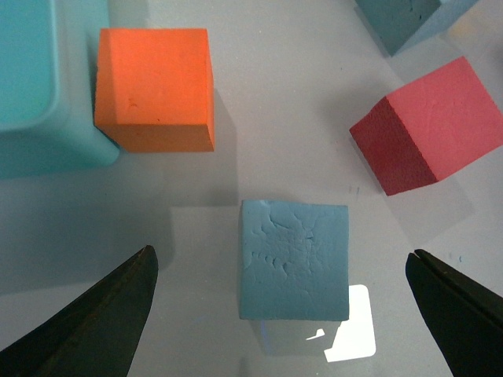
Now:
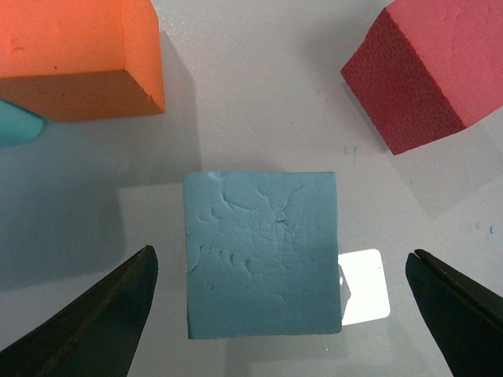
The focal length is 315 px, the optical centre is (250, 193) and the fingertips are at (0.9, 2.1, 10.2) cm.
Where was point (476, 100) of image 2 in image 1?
[445, 163]
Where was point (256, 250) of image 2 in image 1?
[291, 257]
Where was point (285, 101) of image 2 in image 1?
[305, 149]
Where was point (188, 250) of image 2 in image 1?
[243, 254]
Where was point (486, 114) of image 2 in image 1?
[452, 173]
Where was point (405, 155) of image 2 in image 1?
[396, 197]
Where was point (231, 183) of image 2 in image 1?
[276, 209]
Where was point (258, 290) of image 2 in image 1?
[291, 286]
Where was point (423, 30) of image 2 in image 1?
[410, 113]
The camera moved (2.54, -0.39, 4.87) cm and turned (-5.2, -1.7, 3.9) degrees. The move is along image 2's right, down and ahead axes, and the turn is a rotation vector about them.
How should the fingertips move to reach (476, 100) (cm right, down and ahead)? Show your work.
Match in image 1: (445, 163)
Lens distortion: small
Corrected for the turn = (445, 163) rotated by (5.2, 1.7, -3.9) degrees = (458, 119)
Shift in y = 119 - 100 = 19 px
Pixels from centre = 119 - 193 = -74 px
Depth = (focal length × move down - pixels from centre × move ahead) / shift = (315 × (-0.39) - (-74) × 4.87) / 19 = (-122.85 - (-360.38)) / 19 = 237.53 / 19 = 12.5 cm
Right of the camera = (x - centre x) × depth / focal length = (476 - 250) × 12.5 / 315 = 9.0 cm
Down from the camera = (y - centre y) × depth / focal length = (100 - 193) × 12.5 / 315 = -3.7 cm
From the fingertips = (right, down, depth) - fingertips = (9.0, -3.7, 12.5) - (0.9, 2.1, 10.2) = (8.1, -5.8, 2.3) cm
Between the fingers? no
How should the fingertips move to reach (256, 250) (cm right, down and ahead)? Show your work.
Match in image 1: (291, 257)
Lens distortion: small
Corrected for the turn = (291, 257) rotated by (5.2, 1.7, -3.9) degrees = (303, 225)
Shift in x = 303 - 256 = 47 px
Pixels from centre = 303 - 250 = 53 px
Depth = (focal length × move right - pixels from centre × move ahead) / shift = (315 × 2.54 - 53 × 4.87) / 47 = (800.1 - 258.11) / 47 = 541.99 / 47 = 11.5 cm
Right of the camera = (x - centre x) × depth / focal length = (256 - 250) × 11.5 / 315 = 0.2 cm
Down from the camera = (y - centre y) × depth / focal length = (250 - 193) × 11.5 / 315 = 2.1 cm
From the fingertips = (right, down, depth) - fingertips = (0.2, 2.1, 11.5) - (0.9, 2.1, 10.2) = (-0.7, 0.0, 1.3) cm
Between the fingers? maybe
